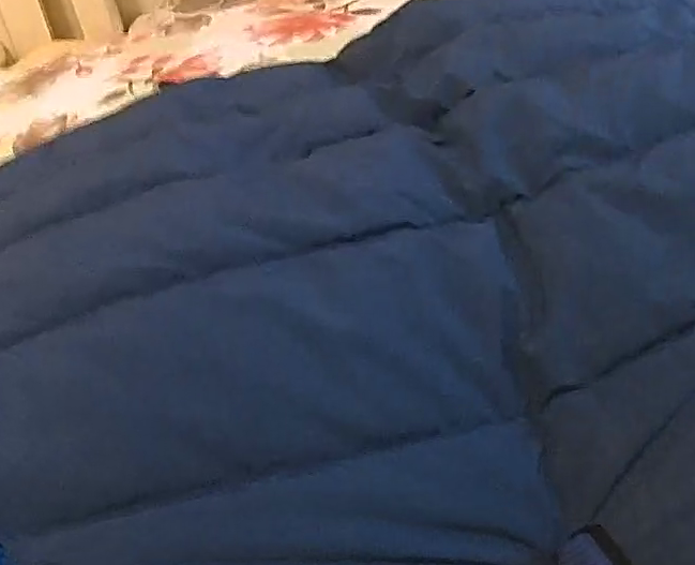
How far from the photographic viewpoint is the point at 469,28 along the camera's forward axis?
0.691 feet

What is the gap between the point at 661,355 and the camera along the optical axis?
12.0 centimetres

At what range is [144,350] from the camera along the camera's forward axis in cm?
13.5

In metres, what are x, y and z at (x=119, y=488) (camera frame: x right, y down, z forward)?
(-0.044, 0.039, 0.118)

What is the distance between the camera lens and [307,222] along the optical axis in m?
0.155

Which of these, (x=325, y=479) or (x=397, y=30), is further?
(x=397, y=30)

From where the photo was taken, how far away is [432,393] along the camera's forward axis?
12.6cm

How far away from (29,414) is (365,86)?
0.144 m

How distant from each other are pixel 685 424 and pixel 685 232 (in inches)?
1.65

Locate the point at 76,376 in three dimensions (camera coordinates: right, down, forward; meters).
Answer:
(-0.059, 0.020, 0.135)

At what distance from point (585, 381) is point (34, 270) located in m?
0.141

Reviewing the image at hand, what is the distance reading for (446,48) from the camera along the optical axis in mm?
202

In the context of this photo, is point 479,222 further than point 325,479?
Yes

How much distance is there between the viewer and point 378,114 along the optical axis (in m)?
0.193

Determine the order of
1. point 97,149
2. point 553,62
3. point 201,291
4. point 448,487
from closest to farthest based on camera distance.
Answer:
point 448,487, point 201,291, point 553,62, point 97,149

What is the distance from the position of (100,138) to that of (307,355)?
14.3 cm

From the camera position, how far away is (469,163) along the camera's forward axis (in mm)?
159

